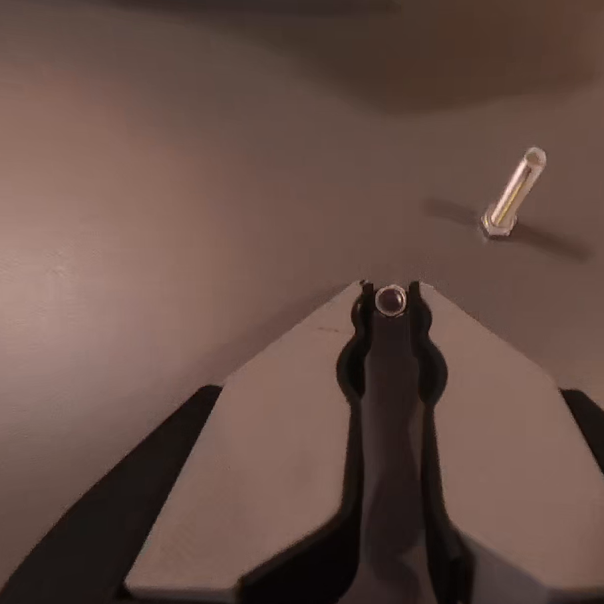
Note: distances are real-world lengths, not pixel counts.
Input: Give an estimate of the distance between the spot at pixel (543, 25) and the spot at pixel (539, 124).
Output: My estimate is 35mm.
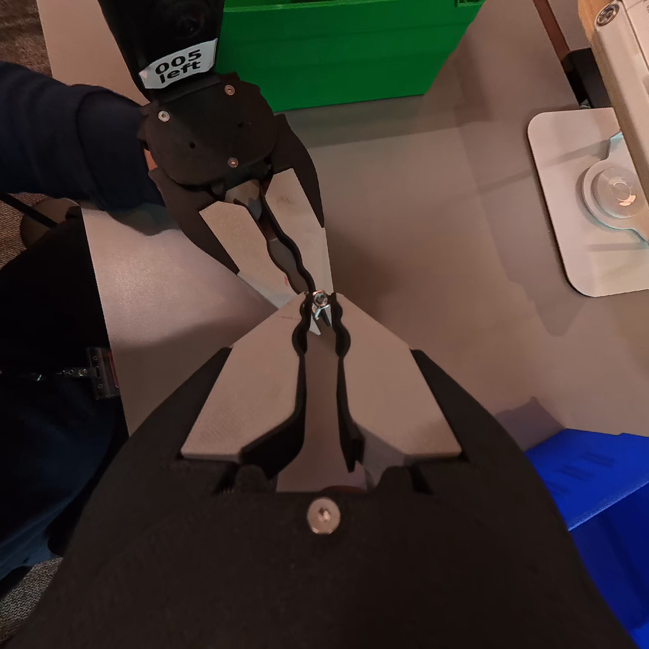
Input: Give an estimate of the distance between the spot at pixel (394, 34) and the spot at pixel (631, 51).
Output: My estimate is 175mm.
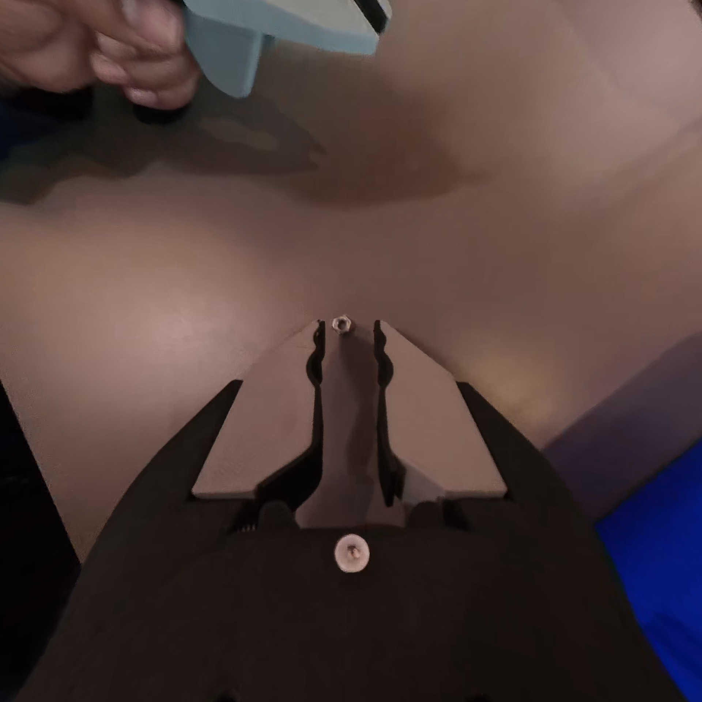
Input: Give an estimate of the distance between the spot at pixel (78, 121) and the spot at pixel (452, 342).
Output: My estimate is 272mm.
